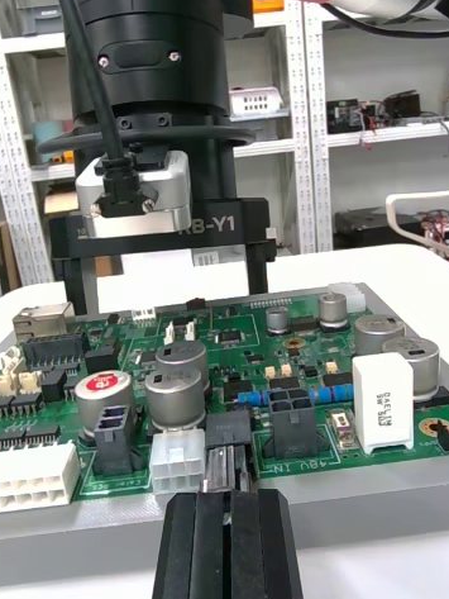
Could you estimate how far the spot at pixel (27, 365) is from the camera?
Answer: 229 millimeters
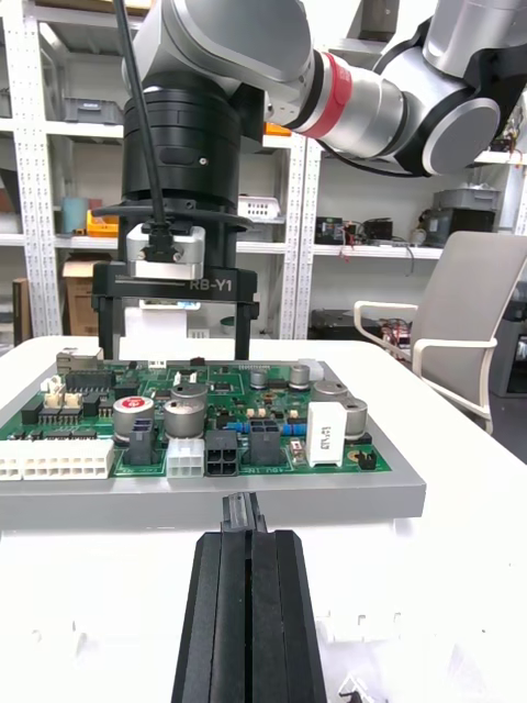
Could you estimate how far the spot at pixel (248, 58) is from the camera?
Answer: 311 millimeters
